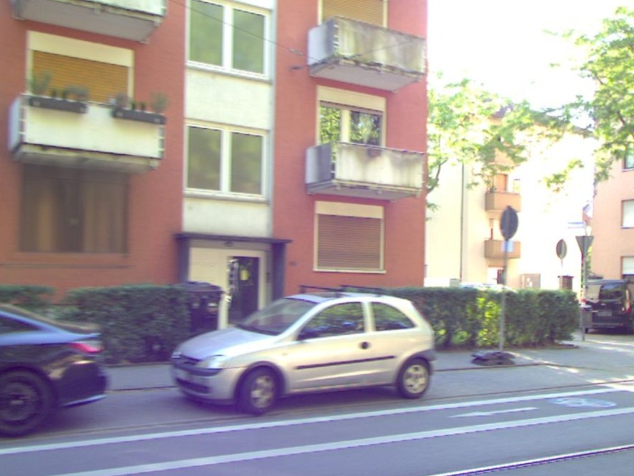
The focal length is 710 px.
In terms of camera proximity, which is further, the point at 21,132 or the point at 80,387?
the point at 21,132

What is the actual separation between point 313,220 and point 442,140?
22981 millimetres

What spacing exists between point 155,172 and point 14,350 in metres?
8.40

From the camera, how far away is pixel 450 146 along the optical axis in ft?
125

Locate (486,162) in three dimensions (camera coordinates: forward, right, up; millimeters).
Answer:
(38414, 9143, 3882)

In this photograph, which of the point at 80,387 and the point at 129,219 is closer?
the point at 80,387

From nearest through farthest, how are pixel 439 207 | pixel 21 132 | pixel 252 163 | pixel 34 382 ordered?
pixel 34 382, pixel 21 132, pixel 252 163, pixel 439 207

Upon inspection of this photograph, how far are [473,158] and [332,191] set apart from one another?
92.3 feet

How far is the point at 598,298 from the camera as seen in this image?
2734 centimetres

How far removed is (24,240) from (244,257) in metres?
5.44

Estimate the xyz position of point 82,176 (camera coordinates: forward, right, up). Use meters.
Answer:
(14.60, -4.80, 1.21)

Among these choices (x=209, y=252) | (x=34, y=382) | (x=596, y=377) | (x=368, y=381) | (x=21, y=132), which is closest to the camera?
(x=34, y=382)

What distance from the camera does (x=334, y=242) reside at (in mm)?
17669

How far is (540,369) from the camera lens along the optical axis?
1253cm

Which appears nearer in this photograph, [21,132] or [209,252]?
[21,132]

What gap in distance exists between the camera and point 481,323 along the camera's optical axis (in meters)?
16.3

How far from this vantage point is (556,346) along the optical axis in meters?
16.0

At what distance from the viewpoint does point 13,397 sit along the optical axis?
7.37 m

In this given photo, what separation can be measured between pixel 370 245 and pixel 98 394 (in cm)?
1021

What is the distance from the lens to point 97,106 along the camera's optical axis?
13.5m

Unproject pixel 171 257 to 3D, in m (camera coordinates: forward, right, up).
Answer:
(15.48, -3.18, -0.42)

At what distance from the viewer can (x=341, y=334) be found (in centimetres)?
936

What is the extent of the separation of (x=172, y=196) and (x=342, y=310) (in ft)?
23.0
